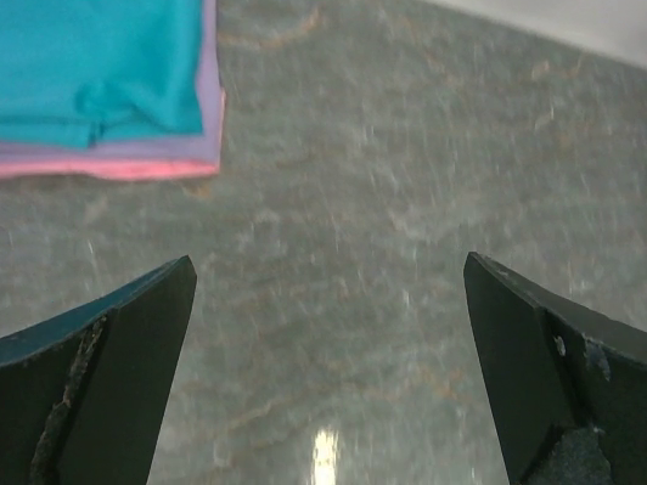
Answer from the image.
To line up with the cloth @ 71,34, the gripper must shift left.
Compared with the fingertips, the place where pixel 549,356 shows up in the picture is lower.
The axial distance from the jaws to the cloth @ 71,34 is 22.2 cm.
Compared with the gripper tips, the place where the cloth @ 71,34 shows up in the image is higher.
